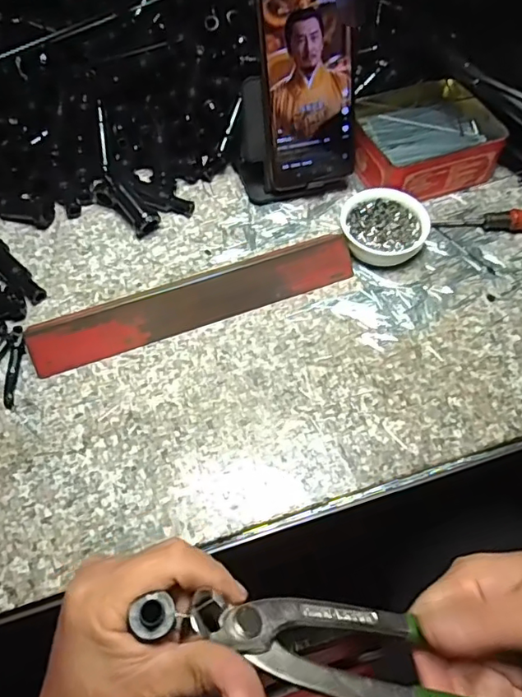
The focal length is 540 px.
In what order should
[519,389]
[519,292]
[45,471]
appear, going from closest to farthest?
[45,471] < [519,389] < [519,292]

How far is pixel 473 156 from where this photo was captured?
1.593 feet

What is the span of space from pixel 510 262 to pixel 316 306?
0.175 m

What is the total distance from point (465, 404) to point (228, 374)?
0.568ft

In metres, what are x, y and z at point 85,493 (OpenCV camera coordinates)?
(-0.115, 0.095, 0.354)

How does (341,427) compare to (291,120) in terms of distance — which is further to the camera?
(291,120)

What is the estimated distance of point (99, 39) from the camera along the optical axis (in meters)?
0.496

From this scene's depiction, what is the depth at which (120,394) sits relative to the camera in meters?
0.391

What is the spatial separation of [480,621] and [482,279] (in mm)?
290

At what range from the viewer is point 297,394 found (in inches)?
15.51

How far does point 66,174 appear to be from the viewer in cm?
49.5

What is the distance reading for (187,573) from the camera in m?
0.227

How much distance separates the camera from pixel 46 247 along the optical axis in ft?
1.525

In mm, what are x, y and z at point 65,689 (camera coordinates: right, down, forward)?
(-78, 135, 214)

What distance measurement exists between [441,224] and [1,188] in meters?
0.402

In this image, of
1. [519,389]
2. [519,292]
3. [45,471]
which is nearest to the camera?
[45,471]

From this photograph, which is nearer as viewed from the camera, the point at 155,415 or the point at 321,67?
the point at 155,415

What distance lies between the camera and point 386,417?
38.5 cm

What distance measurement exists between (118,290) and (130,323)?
0.051 meters

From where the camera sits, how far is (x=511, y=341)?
0.422 meters

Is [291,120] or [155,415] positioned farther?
[291,120]

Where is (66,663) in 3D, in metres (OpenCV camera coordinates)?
(-0.077, 0.125, 0.214)

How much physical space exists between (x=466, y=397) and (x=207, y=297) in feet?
0.683
